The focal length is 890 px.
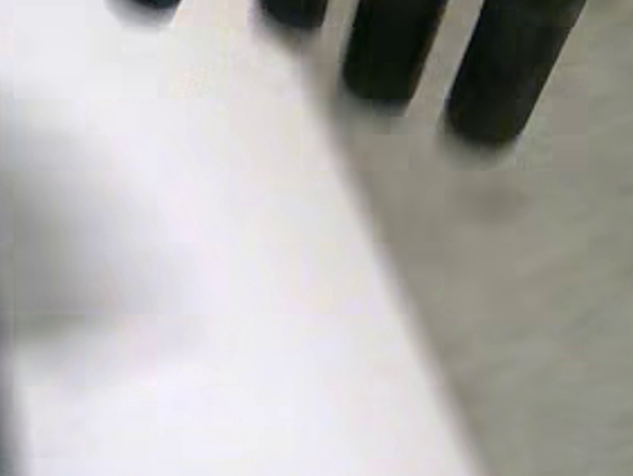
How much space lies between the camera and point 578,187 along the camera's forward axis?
0.53 m

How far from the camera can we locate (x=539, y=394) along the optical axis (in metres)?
0.54

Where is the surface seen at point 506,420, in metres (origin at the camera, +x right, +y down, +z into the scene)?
(0.110, 0.109, 0.548)

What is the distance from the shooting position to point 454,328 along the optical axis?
555mm

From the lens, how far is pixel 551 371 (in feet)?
1.77

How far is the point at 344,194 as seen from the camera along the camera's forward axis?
0.54 metres

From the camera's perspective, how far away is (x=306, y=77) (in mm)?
567

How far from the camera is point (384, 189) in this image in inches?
22.17

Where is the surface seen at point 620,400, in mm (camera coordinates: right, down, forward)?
(166, 91, 527)

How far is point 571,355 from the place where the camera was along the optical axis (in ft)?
1.75

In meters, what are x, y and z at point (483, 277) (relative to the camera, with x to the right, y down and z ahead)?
(0.096, 0.024, 0.547)

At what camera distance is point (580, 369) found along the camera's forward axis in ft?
1.75
